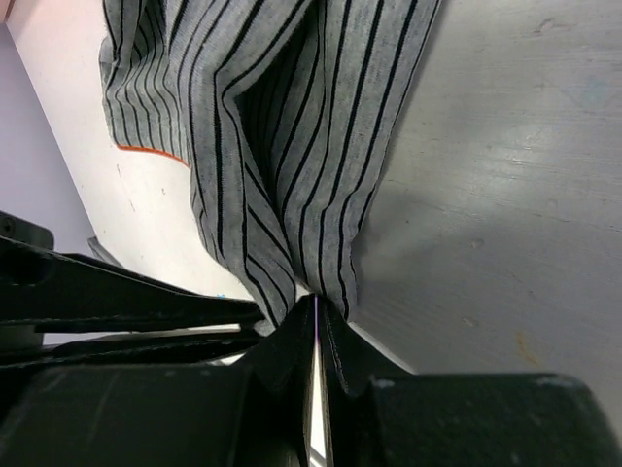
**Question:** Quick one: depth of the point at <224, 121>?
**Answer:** About 94 millimeters.

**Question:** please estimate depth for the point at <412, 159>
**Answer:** About 101 millimeters.

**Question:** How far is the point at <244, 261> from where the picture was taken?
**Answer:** About 110 millimeters.

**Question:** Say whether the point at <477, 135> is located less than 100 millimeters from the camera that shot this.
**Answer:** Yes.

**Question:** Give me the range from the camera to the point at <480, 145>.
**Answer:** About 86 millimeters.

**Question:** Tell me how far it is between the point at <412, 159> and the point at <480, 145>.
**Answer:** About 19 millimeters.

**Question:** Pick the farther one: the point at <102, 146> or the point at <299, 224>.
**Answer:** The point at <102, 146>.

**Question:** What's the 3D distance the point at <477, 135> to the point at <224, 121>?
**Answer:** About 60 millimeters.

